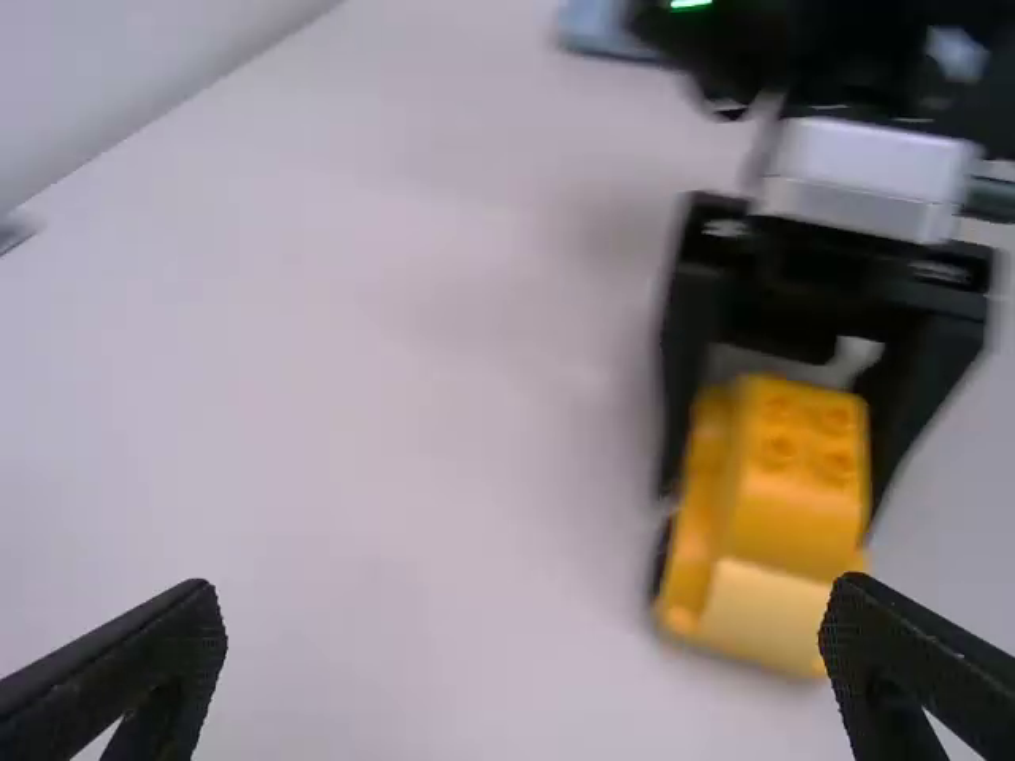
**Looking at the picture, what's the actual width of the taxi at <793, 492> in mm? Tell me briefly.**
Something like 53 mm.

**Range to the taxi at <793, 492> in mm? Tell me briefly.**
That's 171 mm.

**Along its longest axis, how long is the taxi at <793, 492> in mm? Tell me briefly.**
90 mm end to end.

